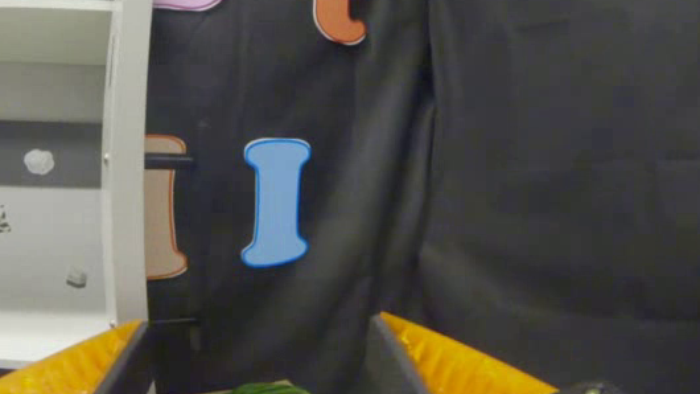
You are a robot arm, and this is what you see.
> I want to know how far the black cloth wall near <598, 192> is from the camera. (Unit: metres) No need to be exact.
0.75 metres
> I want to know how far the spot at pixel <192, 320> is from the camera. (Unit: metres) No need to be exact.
0.81 metres
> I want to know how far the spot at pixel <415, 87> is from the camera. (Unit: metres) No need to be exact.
1.05 metres
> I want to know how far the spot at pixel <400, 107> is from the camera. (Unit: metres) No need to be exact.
1.02 metres
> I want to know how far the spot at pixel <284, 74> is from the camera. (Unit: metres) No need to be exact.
0.87 metres
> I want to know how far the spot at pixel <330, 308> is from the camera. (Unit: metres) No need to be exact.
1.01 metres
